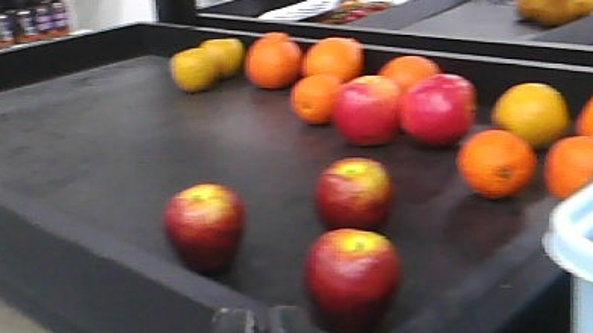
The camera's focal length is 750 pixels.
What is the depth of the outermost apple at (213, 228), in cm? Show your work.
Real size: about 7.2 cm
Opposite edges: (165, 228), (242, 228)
Apparent size = 242 - 165 = 77 px
Depth = focal length * real size / apparent size = 750 * 7.2 / 77 = 70.1 cm
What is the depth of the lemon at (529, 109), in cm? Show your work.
Real size: about 8.6 cm
Opposite edges: (503, 93), (565, 131)
Apparent size = sqrt((565 - 503)^2 + (131 - 93)^2) = 73 px
Depth = focal length * real size / apparent size = 750 * 8.6 / 73 = 88.4 cm
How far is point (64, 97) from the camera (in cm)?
138.0
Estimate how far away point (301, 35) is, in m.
1.495
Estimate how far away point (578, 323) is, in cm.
43.9
